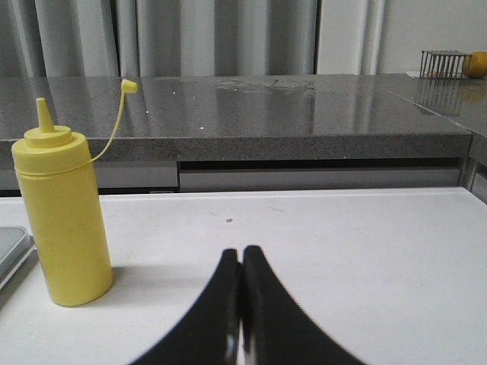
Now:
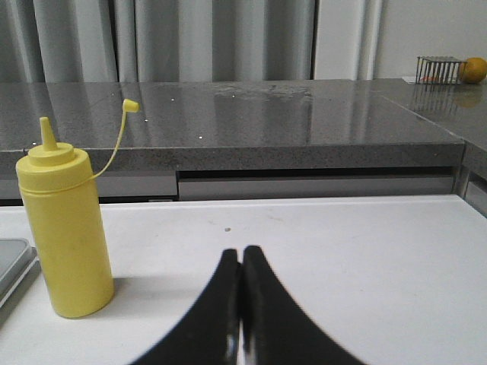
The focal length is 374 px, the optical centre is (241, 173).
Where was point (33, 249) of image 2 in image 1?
[31, 237]
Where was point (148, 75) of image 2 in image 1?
[150, 70]
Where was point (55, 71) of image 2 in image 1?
[57, 66]
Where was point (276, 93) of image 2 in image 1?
[279, 86]
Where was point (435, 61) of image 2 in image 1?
[440, 55]
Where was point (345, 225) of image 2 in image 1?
[349, 216]
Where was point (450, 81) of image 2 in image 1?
[454, 76]
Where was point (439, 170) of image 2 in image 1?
[445, 162]
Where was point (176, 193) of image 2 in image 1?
[177, 184]
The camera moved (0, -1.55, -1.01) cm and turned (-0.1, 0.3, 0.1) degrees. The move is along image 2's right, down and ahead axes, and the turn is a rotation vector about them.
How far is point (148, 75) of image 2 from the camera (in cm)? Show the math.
In image 1: (150, 70)
Lens distortion: small
With the camera's turn undone = (150, 70) rotated by (0.1, -0.3, -0.1) degrees = (148, 69)
Parallax in y = 69 - 75 = -6 px, too small to triangulate
Estimated depth ≈ 114.4 cm
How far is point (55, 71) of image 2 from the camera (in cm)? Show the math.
In image 1: (57, 66)
Lens distortion: small
With the camera's turn undone = (57, 66) rotated by (0.1, -0.3, -0.1) degrees = (54, 65)
Parallax in y = 65 - 71 = -6 px, too small to triangulate
Estimated depth ≈ 113.7 cm
